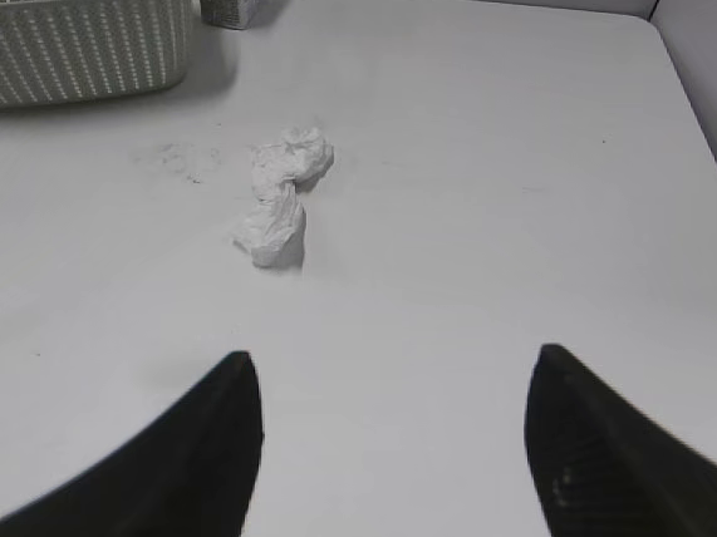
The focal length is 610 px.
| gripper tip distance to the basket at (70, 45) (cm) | 44.2 |
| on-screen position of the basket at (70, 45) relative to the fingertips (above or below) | above |
